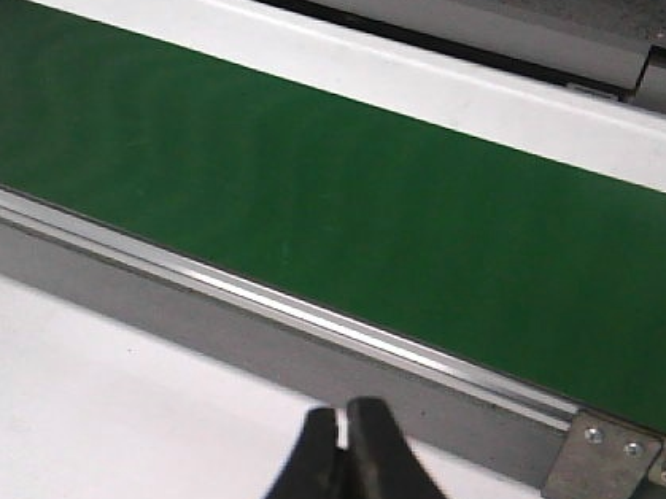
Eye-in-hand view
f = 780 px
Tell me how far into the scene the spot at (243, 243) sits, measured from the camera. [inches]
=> 13.7
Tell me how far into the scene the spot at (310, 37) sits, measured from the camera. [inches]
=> 22.4
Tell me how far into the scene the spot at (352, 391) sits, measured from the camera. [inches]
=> 14.4
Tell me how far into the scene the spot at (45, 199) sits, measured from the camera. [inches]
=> 14.4
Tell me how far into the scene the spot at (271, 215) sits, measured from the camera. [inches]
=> 14.2
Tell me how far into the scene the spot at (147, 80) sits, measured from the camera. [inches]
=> 16.6
